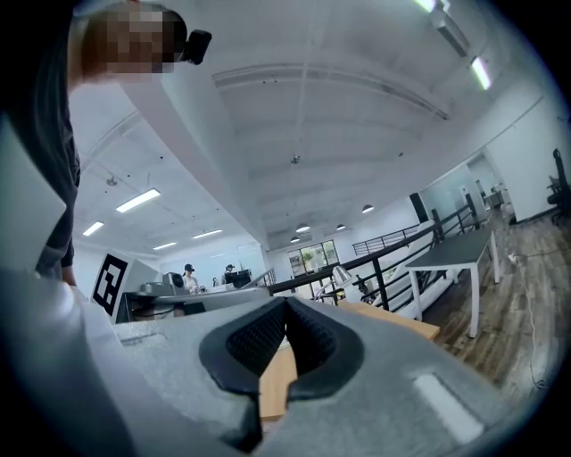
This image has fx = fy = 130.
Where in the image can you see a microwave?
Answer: I can't tell, because I don't see any microwave.
